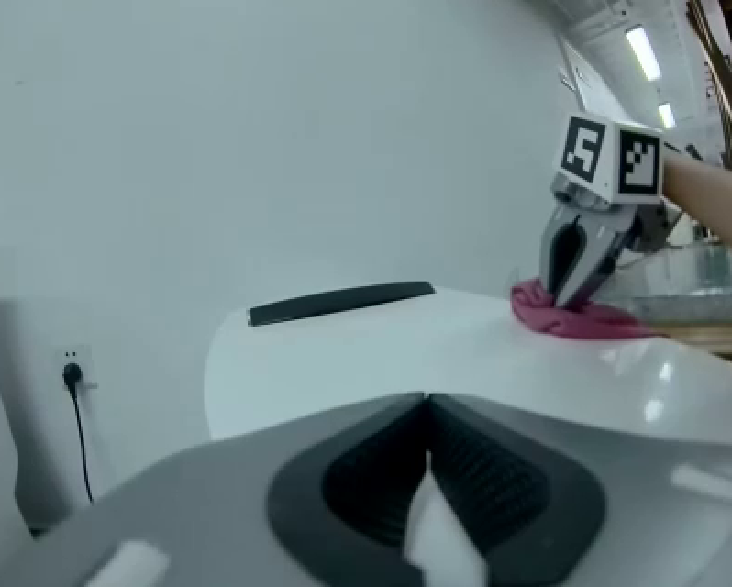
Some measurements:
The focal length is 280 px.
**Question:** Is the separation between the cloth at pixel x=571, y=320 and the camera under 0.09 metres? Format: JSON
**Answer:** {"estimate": false}

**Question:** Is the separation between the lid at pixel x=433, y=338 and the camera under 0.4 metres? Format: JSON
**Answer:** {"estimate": true}

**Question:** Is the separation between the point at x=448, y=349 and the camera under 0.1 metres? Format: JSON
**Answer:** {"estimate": false}

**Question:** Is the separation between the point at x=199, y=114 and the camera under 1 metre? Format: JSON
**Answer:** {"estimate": true}

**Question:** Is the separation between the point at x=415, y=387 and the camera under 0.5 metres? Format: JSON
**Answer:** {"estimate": true}

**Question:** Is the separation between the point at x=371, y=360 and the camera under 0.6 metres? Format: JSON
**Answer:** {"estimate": true}

